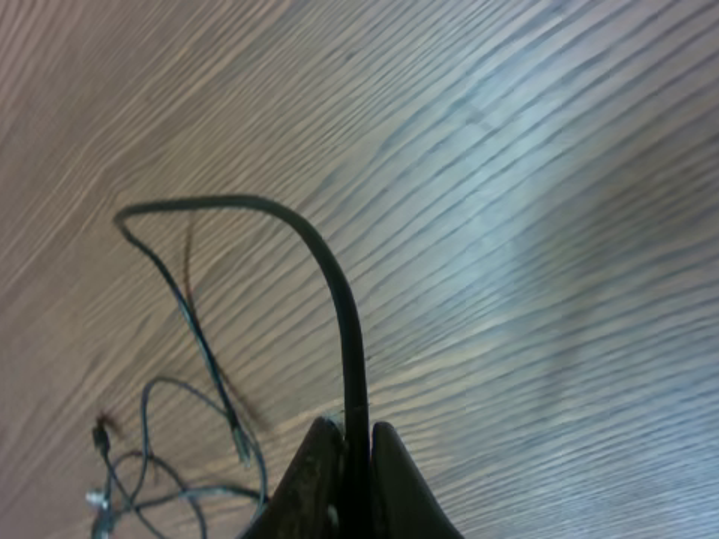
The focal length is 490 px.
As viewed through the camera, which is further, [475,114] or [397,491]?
[475,114]

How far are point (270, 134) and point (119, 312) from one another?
0.198 m

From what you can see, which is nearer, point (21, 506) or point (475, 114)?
point (475, 114)

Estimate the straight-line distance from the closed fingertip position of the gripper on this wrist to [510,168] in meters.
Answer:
0.191

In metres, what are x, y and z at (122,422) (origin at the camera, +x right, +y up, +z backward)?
(-0.202, -0.130, -0.414)

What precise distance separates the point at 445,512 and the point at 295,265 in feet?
0.614

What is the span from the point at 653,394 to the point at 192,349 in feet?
0.979

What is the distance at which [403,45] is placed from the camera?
25.2 cm

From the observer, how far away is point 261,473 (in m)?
0.367

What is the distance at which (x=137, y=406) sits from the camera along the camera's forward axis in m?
0.401

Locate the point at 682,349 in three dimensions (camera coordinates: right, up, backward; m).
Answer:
(0.161, -0.040, -0.238)

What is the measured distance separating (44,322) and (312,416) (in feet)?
0.853

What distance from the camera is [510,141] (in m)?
0.244

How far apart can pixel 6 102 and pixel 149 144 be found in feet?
0.458

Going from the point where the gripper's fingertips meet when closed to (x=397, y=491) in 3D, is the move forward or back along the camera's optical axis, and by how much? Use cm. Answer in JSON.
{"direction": "back", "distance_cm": 2.9}

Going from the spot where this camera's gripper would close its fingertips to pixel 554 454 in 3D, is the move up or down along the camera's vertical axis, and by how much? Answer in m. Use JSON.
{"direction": "down", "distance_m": 0.072}

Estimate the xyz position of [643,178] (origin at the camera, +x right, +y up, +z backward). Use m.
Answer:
(0.134, 0.043, -0.226)

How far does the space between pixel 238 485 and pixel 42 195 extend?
27.5cm

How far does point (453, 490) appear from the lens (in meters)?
0.308

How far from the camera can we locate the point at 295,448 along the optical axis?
34.8 centimetres

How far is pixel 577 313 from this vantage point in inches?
9.95

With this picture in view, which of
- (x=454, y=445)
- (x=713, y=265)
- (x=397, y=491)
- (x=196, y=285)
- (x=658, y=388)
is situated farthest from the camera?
(x=196, y=285)

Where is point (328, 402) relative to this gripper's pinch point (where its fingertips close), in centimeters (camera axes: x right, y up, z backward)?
(-2.1, -5.4, -23.1)

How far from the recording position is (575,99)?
0.229 metres

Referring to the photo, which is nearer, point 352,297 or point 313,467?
point 313,467

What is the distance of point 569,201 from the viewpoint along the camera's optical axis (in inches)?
9.48

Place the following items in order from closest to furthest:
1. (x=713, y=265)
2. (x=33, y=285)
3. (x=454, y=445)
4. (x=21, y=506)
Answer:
1. (x=713, y=265)
2. (x=454, y=445)
3. (x=33, y=285)
4. (x=21, y=506)
